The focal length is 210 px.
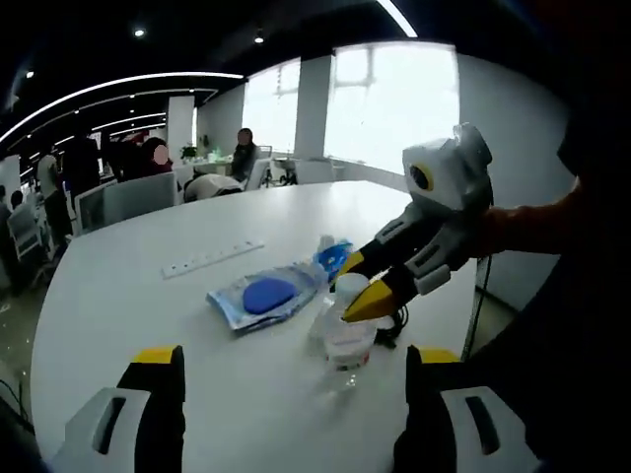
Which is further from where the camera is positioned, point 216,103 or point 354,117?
point 216,103

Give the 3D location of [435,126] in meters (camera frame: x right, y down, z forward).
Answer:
(1.374, -1.312, 1.646)

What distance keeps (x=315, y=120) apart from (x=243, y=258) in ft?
9.861

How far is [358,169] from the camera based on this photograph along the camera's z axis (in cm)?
256.1

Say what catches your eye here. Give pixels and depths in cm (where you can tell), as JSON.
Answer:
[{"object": "white round table", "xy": [128, 296]}, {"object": "blue disc", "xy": [261, 296], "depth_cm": 38.4}, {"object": "white power strip", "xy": [213, 260], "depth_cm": 50.3}, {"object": "black cable", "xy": [397, 316]}, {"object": "small blue packet", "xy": [333, 256], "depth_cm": 49.9}]

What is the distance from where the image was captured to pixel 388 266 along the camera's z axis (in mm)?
204

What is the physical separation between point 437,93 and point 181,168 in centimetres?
338.5

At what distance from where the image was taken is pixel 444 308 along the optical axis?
373 mm

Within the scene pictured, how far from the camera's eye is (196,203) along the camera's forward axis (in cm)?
91.9

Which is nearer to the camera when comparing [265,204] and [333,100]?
[265,204]

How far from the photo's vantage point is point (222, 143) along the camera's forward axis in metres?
4.610

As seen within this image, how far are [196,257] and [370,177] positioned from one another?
243.4 centimetres

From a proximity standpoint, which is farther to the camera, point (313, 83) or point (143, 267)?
point (313, 83)

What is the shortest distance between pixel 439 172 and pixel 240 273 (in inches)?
17.26

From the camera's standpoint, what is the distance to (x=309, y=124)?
288.2 cm

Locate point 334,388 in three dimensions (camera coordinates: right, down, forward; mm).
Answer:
(38, 195, 243)

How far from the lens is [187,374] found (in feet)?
0.774

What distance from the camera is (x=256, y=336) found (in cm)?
32.0
